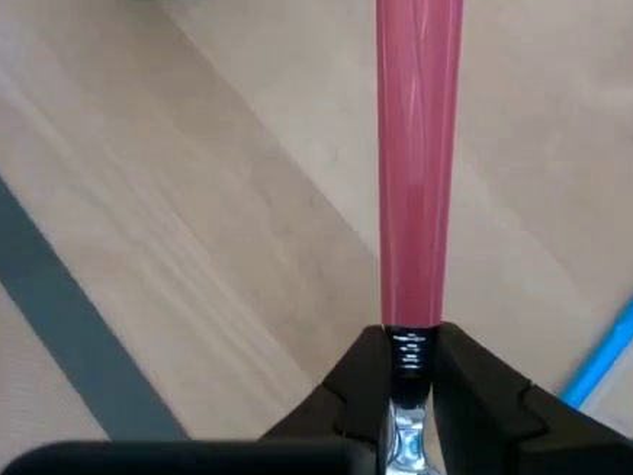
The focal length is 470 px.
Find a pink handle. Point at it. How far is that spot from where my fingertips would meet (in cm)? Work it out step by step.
Where the fingertips would meet: at (405, 343), depth ≈ 10.9 cm
Pink handle: at (402, 122), depth ≈ 9.1 cm
Ahead = object depth - fingertip depth = 9.1 - 10.9 = -1.8 cm
Right of the fingertips ≈ -0.2 cm
Down from the fingertips ≈ -4.5 cm
Straight-line distance = √(ahead² + right² + down²) = √((-1.8)² + (-0.2)² + (-4.5)²) = 4.9 cm
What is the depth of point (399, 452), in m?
0.103
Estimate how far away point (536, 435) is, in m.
0.059
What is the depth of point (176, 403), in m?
0.174
